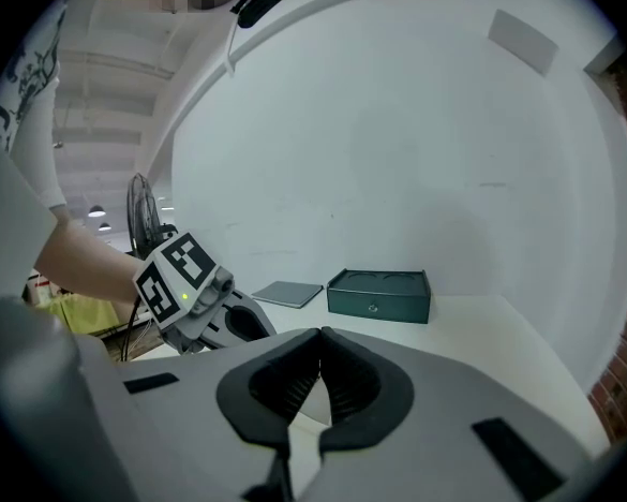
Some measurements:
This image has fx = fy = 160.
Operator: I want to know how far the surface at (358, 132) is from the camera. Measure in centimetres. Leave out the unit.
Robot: 42.7
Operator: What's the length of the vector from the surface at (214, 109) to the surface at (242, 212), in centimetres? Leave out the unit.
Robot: 79.2
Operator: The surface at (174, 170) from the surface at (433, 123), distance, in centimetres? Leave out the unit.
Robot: 192.6
